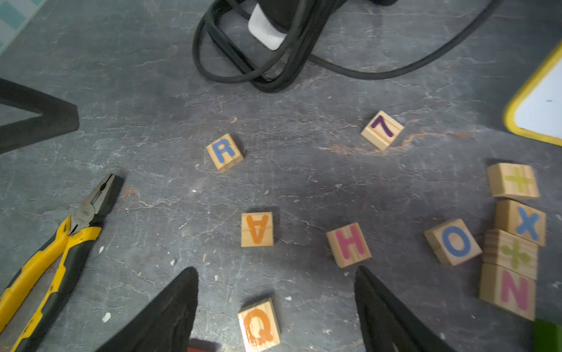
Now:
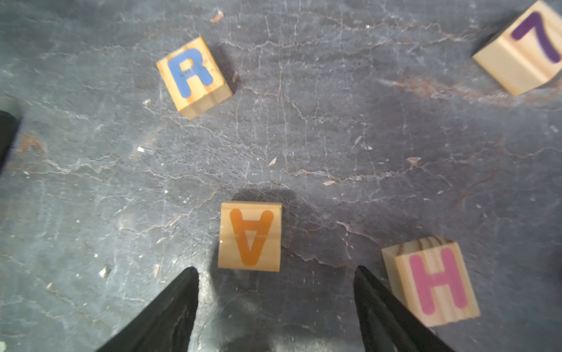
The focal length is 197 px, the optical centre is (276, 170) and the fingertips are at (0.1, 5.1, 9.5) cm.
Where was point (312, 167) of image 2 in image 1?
[287, 193]
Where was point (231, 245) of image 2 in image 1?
[247, 234]
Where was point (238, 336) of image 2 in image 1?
[252, 290]
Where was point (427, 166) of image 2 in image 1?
[345, 188]
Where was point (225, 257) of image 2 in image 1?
[245, 241]
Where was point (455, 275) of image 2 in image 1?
[358, 238]
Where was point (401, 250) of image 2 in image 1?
[333, 230]
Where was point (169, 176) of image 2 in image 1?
[210, 204]
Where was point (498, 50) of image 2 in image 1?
[367, 132]
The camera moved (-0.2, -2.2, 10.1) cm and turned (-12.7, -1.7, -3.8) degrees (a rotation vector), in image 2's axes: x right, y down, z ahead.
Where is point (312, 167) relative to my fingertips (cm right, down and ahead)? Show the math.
Same point in image 1: (287, 193)
Lens distortion: small
Corrected for the turn = (287, 193) rotated by (12.7, 1.7, 3.8) degrees = (293, 150)
Parallax in x = 293 - 312 = -19 px
Pixels from centre = 293 - 276 = 17 px
Depth = (focal length * move right - pixels from centre * move ahead) / parallax = (197 * (-0.2) - 17 * 10.1) / (-19) = (-39.4 - 171.7) / (-19) = -211.1 / (-19) = 11.1 cm
Right of the camera = (x - centre x) * depth / focal length = (312 - 276) * 11.1 / 197 = 2.0 cm
Down from the camera = (y - centre y) * depth / focal length = (167 - 170) * 11.1 / 197 = -0.2 cm
From the fingertips = (right, down, depth) - fingertips = (2.0, -0.2, 11.1) - (0.1, 5.1, 9.5) = (1.9, -5.3, 1.6) cm
Between the fingers? no
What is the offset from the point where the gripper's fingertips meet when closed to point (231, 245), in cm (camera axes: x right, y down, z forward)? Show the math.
Same point in image 1: (247, 234)
Lens distortion: small
Corrected for the turn = (247, 234) rotated by (12.7, 1.7, 3.8) degrees = (252, 186)
Parallax in y = 186 - 245 = -59 px
Pixels from centre = 186 - 170 = 16 px
Depth = (focal length * move down - pixels from centre * move ahead) / parallax = (197 * (-2.2) - 16 * 10.1) / (-59) = (-433.4 - 161.6) / (-59) = -595 / (-59) = 10.1 cm
Right of the camera ≈ -2.3 cm
Down from the camera ≈ 3.5 cm
From the fingertips = (right, down, depth) - fingertips = (-2.3, 3.5, 10.1) - (0.1, 5.1, 9.5) = (-2.4, -1.6, 0.6) cm
Between the fingers? maybe
